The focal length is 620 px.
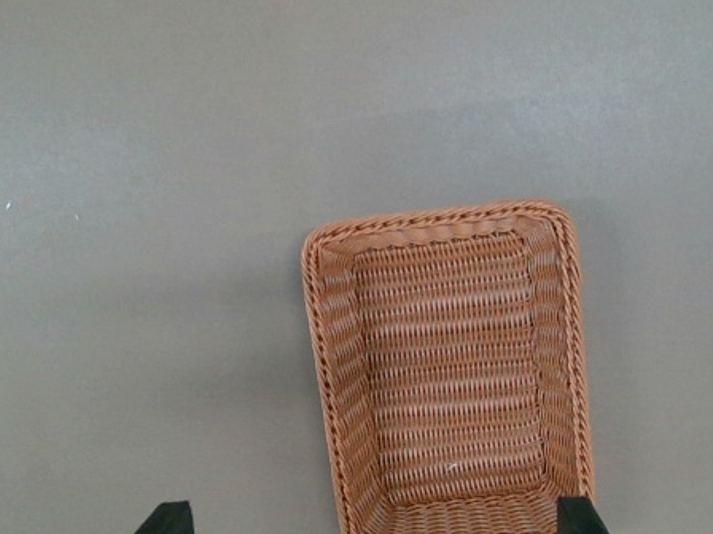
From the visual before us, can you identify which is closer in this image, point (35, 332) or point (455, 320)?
point (455, 320)

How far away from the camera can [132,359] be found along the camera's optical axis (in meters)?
0.667

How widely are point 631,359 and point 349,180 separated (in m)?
0.327

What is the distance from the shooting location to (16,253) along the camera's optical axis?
0.671 meters

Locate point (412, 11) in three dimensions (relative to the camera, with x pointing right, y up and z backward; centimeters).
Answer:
(5.3, 23.5, -56.9)

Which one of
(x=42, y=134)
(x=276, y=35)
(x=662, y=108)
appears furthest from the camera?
(x=42, y=134)

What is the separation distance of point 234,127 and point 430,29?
20.8 centimetres

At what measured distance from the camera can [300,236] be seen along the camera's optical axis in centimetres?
61.8

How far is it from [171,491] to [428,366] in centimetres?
31.7

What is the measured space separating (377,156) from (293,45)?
0.130m

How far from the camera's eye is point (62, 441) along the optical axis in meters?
0.694

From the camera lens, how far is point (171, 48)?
612mm

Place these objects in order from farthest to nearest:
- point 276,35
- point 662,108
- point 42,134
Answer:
1. point 42,134
2. point 276,35
3. point 662,108

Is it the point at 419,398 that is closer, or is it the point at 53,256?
the point at 419,398

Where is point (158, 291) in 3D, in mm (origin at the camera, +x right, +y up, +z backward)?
(-201, -26, -651)

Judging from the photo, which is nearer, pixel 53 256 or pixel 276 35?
pixel 276 35

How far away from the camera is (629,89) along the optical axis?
54.5cm

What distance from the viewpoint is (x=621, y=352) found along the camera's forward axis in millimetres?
580

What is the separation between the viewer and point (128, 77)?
2.045 feet

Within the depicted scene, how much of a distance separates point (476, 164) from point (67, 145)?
0.406m

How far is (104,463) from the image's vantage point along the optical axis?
0.690 metres

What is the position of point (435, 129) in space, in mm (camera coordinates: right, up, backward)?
(75, 130, -581)

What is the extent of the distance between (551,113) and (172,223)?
0.385 metres
